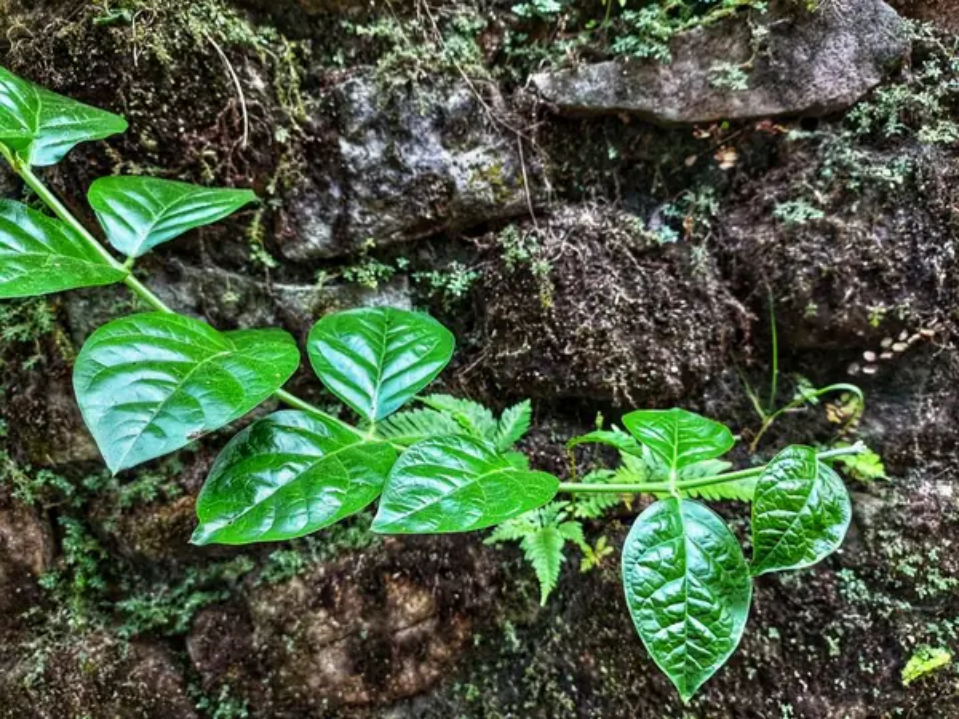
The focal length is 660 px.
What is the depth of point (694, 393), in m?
0.371
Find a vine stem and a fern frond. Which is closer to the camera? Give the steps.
Vine stem: pixel (697, 481), depth ≈ 26.2 cm
Fern frond: pixel (416, 425), depth ≈ 33.5 cm
Compare the depths: 26.2 < 33.5
Closer to the camera: vine stem
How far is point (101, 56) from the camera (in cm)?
30.9
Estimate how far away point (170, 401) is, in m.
0.219
